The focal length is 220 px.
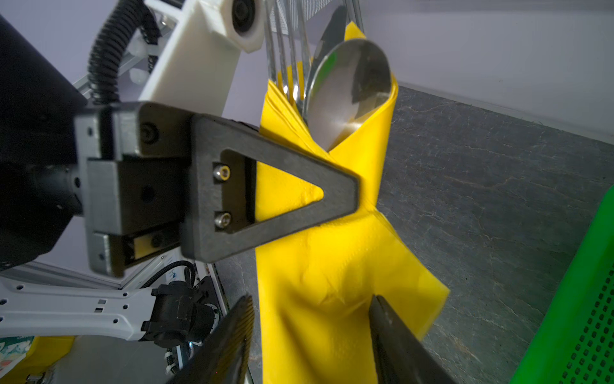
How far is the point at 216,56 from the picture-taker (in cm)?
11.6

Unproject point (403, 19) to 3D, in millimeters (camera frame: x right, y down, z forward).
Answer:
(236, -393, 548)

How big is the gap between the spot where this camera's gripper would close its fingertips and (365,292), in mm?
26

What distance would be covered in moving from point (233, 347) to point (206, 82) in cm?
11.9

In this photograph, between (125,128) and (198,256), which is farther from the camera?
(198,256)

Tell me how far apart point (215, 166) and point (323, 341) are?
3.37 inches

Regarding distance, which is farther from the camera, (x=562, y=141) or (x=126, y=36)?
(x=562, y=141)

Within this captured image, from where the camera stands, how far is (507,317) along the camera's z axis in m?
0.297

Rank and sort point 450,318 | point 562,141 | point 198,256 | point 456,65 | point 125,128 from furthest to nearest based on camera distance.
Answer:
point 456,65, point 562,141, point 450,318, point 198,256, point 125,128

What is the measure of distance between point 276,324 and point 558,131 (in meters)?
0.590

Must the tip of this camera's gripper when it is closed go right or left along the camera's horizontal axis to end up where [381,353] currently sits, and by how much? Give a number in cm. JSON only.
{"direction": "right", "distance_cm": 2.6}

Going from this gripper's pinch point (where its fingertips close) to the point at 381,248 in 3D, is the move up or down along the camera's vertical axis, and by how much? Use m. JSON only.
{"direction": "up", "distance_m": 0.025}

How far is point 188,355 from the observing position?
0.419 meters

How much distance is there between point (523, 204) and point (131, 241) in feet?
1.677

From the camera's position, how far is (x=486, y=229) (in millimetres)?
363

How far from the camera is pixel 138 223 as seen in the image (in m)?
0.085

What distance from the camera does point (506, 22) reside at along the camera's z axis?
1.309 feet

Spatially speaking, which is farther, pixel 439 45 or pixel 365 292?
pixel 439 45

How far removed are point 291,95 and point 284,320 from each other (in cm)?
9.9

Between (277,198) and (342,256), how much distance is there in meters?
0.041

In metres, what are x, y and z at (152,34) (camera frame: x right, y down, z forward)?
(-0.083, -0.074, 0.113)

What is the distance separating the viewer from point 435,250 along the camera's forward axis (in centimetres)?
37.5

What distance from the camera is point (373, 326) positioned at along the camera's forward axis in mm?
80

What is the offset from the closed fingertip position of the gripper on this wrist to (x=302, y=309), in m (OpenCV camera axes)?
(-0.002, 0.003, 0.004)

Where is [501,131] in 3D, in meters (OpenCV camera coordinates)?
(0.397, -0.104, 0.449)

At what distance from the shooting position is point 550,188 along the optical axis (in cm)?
36.0

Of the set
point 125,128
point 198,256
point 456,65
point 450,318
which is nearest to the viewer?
point 125,128
